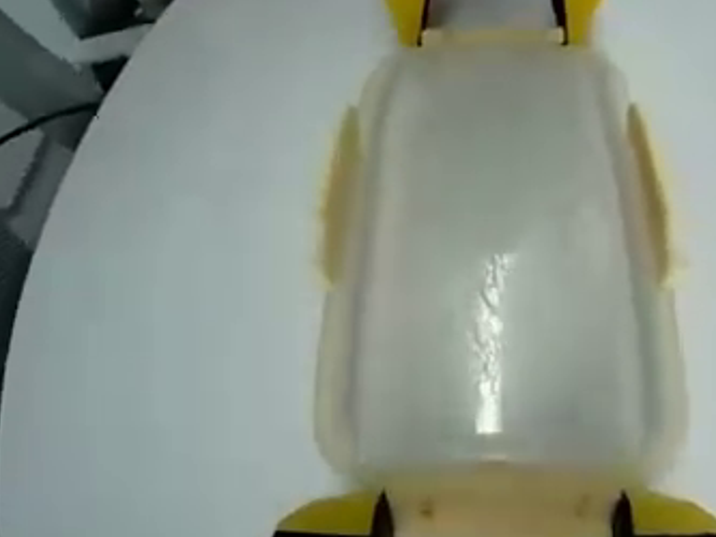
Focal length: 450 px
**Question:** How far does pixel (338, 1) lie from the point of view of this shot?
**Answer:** 24 centimetres

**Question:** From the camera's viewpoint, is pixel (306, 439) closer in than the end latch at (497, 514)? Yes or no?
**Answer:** no

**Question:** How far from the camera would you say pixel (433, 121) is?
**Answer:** 16 centimetres

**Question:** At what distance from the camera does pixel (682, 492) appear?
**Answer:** 10 centimetres

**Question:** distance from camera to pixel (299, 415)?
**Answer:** 14 centimetres

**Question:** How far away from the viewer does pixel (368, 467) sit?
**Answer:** 12 centimetres

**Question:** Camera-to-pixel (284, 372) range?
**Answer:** 15 centimetres

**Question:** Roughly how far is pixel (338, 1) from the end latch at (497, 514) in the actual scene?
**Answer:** 27 centimetres

